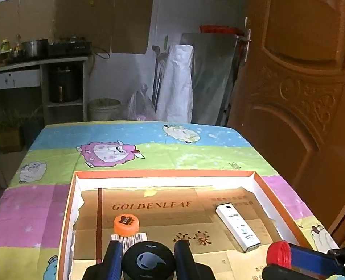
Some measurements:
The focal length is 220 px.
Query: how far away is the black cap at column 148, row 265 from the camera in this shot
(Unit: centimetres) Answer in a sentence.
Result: Looking through the camera, the black cap at column 148, row 265 is about 10.5 cm away.
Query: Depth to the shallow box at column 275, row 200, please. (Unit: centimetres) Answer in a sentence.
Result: In this image, the depth of the shallow box at column 275, row 200 is roughly 31.3 cm.
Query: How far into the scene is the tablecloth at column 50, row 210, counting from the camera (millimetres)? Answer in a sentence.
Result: From the lens, the tablecloth at column 50, row 210 is about 259 mm away.
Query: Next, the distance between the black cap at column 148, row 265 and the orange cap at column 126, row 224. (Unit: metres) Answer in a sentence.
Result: The black cap at column 148, row 265 and the orange cap at column 126, row 224 are 0.141 m apart.
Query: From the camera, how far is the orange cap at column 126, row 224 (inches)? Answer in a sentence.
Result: The camera sees the orange cap at column 126, row 224 at a depth of 9.3 in.
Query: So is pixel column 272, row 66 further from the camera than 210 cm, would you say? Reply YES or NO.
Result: NO
